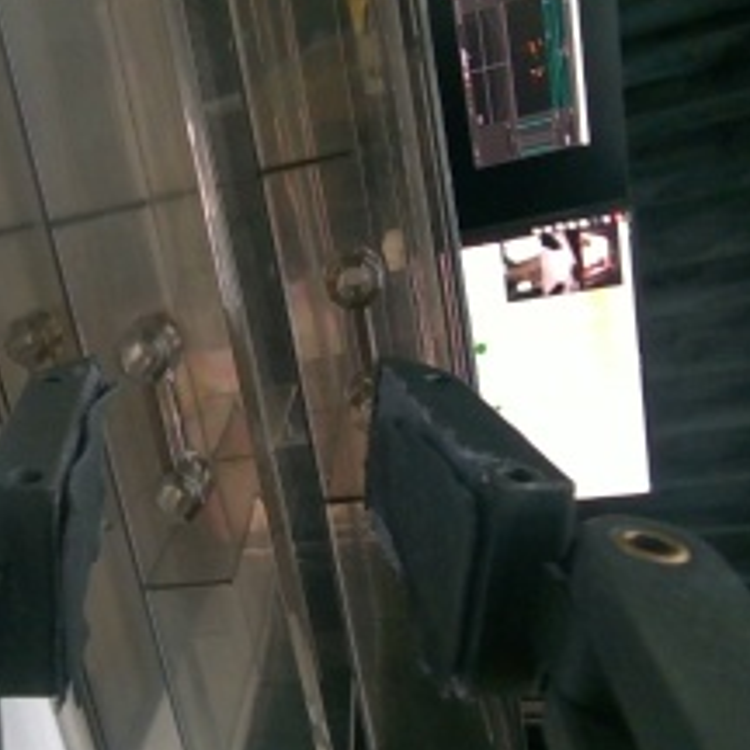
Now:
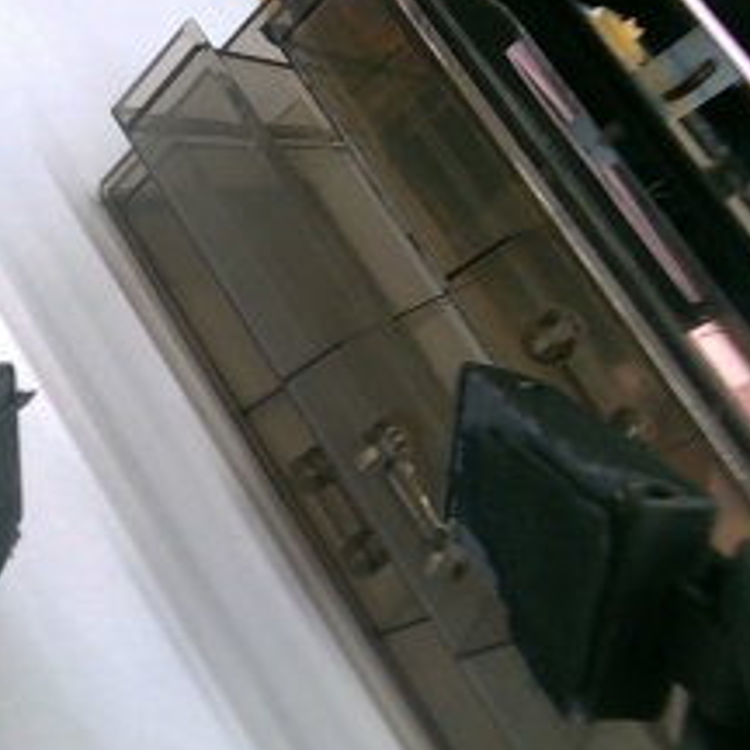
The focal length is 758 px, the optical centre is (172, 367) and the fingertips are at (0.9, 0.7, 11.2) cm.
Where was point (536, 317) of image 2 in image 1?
[342, 255]
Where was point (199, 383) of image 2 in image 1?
out of view
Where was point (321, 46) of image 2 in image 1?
out of view
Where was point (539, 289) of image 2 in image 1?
[349, 226]
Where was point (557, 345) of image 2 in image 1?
[358, 289]
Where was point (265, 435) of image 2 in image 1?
out of view
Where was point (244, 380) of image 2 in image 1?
out of view
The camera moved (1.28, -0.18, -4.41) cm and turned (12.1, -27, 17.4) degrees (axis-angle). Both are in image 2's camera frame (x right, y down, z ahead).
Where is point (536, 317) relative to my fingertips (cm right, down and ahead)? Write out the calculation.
Same point in image 1: (342, 255)
Lens distortion: small
With the camera's turn undone = (342, 255) rotated by (-12.1, 27, -17.4) degrees = (756, 290)
Shift in x = 756 - 536 = 220 px
Pixels from centre = 756 - 172 = 584 px
Depth = (focal length * move right - pixels from centre * move ahead) / shift = (758 * 1.28 - 584 * (-4.41)) / 220 = (970.24 - (-2575.44)) / 220 = 3545.68 / 220 = 16.1 cm
Right of the camera = (x - centre x) * depth / focal length = (536 - 172) * 16.1 / 758 = 7.7 cm
Down from the camera = (y - centre y) * depth / focal length = (317 - 367) * 16.1 / 758 = -1.1 cm
From the fingertips = (right, down, depth) - fingertips = (7.7, -1.1, 16.1) - (0.9, 0.7, 11.2) = (6.8, -1.8, 4.9) cm
Between the fingers? no
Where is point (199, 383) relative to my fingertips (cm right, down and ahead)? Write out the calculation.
Same point in image 1: out of view, so can't triangulate
Estimated depth ~ 21.6 cm
Right of the camera = (x - centre x) * depth / focal length = (199 - 172) * 21.6 / 758 = 0.8 cm
Down from the camera = (y - centre y) * depth / focal length = (383 - 367) * 21.6 / 758 = 0.5 cm
From the fingertips = (right, down, depth) - fingertips = (0.8, 0.5, 21.6) - (0.9, 0.7, 11.2) = (-0.1, -0.2, 10.4) cm
Between the fingers? no
